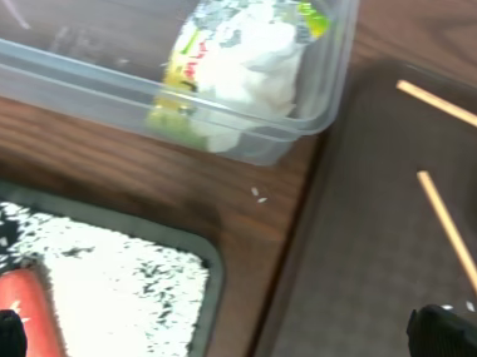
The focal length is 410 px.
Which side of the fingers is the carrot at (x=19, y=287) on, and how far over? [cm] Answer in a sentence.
In the left-right direction, the carrot at (x=19, y=287) is displaced from the claw by 12.6 cm left.

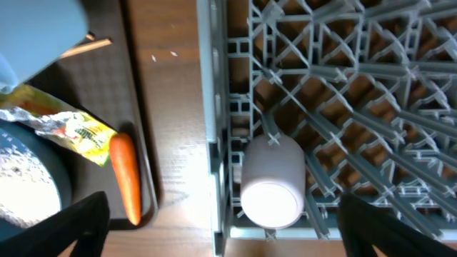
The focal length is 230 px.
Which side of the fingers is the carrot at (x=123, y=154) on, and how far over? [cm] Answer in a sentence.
In the left-right direction, the carrot at (x=123, y=154) is displaced from the claw by 13.1 cm left.

